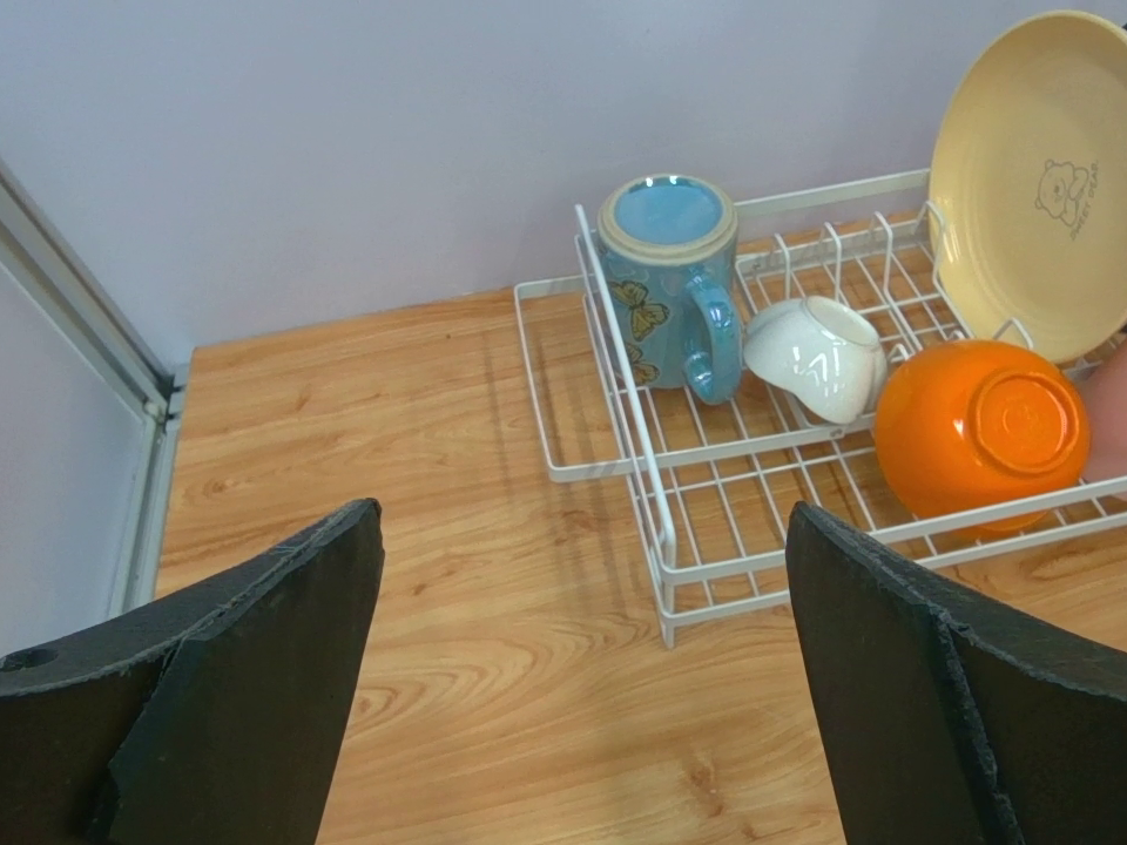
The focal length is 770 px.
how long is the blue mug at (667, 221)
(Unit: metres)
It's about 0.137 metres long.
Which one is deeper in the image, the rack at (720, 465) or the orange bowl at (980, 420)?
I think the rack.
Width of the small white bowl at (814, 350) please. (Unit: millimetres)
roughly 87 millimetres
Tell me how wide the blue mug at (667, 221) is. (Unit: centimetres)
Somewhere near 7.1 centimetres.
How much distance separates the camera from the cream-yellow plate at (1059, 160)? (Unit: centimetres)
45.2 centimetres, roughly.
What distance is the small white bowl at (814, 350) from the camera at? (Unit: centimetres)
I'd estimate 45.0 centimetres.
